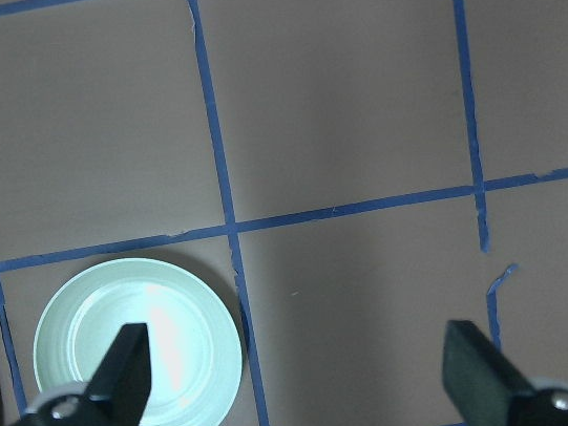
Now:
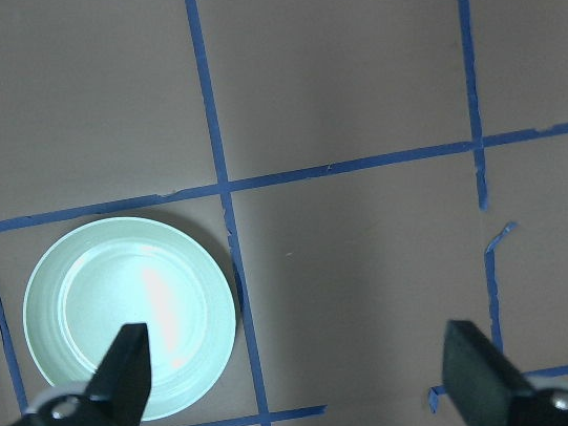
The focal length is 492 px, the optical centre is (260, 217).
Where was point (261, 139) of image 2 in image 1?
[268, 182]
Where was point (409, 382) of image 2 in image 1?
[414, 421]
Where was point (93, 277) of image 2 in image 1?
[102, 315]
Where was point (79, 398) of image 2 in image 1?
on the gripper
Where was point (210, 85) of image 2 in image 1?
[219, 130]
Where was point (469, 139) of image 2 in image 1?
[471, 183]
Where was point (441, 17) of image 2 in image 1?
[442, 66]
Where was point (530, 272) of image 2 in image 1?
[532, 313]
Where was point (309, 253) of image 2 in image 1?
[314, 293]
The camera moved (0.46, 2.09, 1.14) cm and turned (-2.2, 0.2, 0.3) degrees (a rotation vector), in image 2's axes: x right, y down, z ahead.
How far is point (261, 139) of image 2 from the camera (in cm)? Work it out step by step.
Same point in image 1: (268, 182)
Lens distortion: small
Without the rotation = (268, 182) rotated by (2.2, -0.2, -0.3) degrees = (266, 163)
Shift in y = 163 - 139 = 24 px
Pixels from centre = 163 - 217 = -54 px
Depth = (focal length · move down - pixels from centre · move ahead) / shift = (492 · 2.09 - (-54) · 1.14) / 24 = (1028.28 - (-61.56)) / 24 = 1089.84 / 24 = 45.4 cm
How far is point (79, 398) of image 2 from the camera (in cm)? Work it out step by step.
Same point in image 1: it moves with the camera, so can't triangulate
Depth by eye ≈ 10.7 cm
